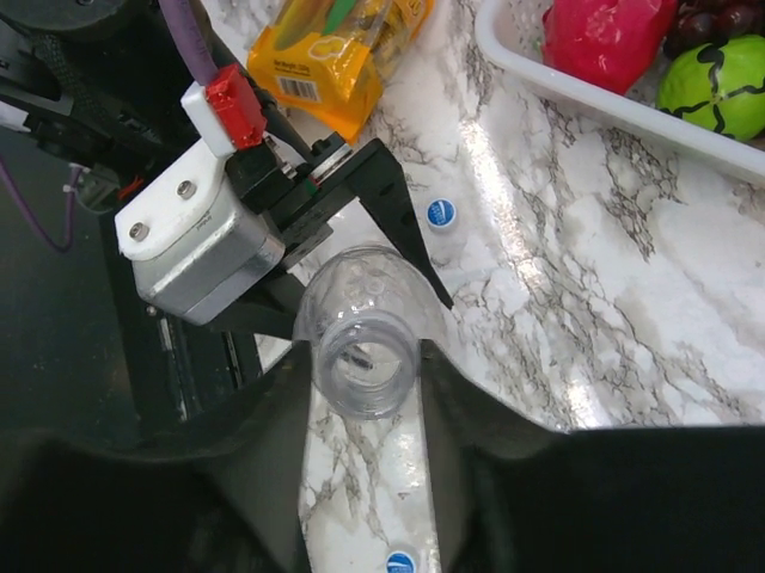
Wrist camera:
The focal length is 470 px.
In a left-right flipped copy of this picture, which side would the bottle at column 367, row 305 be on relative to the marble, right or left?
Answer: right
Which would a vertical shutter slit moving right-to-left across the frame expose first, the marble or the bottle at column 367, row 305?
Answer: the marble
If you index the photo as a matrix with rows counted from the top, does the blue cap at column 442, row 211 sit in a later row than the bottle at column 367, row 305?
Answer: no
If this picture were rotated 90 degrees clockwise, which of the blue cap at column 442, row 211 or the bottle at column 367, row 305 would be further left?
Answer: the bottle
